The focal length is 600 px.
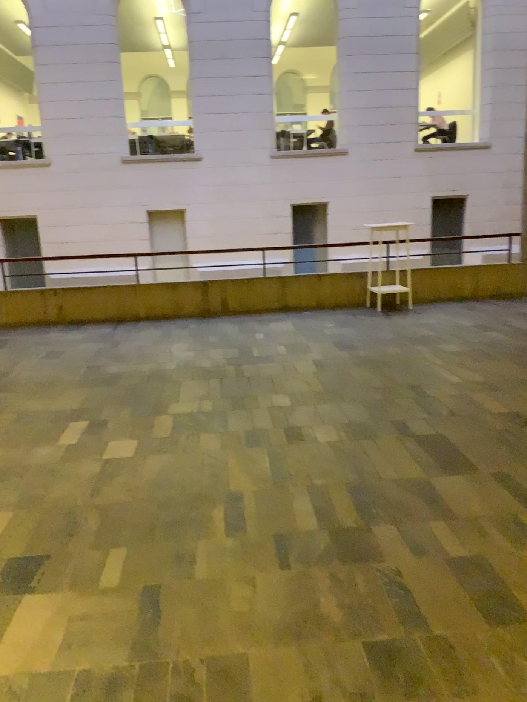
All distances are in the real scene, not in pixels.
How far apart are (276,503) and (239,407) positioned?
1.55 metres

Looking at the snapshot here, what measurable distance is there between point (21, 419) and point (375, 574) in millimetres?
3075

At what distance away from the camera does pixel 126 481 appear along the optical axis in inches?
135

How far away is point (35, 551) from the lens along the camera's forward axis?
2.75 metres

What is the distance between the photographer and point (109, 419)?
175 inches

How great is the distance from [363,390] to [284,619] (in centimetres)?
281

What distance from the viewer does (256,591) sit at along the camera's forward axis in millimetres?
2408

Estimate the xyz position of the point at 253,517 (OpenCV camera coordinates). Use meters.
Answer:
(-0.05, 0.82, 2.97)

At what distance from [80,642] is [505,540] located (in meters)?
1.81

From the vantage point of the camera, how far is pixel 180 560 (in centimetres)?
265

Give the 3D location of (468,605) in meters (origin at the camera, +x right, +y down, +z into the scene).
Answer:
(0.77, 0.95, 2.26)

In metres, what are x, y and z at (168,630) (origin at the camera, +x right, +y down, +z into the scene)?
(-0.34, 1.02, 2.20)

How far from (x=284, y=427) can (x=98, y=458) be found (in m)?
1.25

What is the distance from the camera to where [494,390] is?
4.77 metres

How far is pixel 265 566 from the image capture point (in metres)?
2.57

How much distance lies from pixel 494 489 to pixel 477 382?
6.52 feet

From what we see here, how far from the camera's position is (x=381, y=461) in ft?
11.6

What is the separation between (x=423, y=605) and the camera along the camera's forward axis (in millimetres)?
2268
